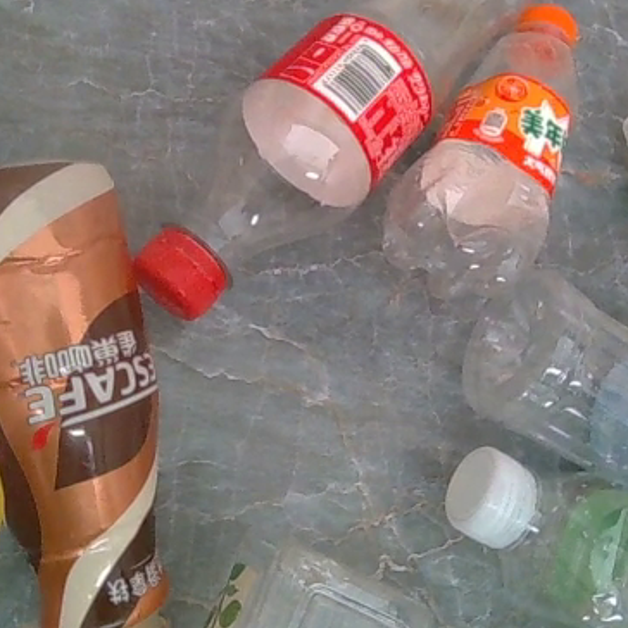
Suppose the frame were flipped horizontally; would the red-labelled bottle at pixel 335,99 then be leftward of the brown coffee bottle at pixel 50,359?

Yes.

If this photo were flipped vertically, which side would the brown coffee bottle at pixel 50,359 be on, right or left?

Left.

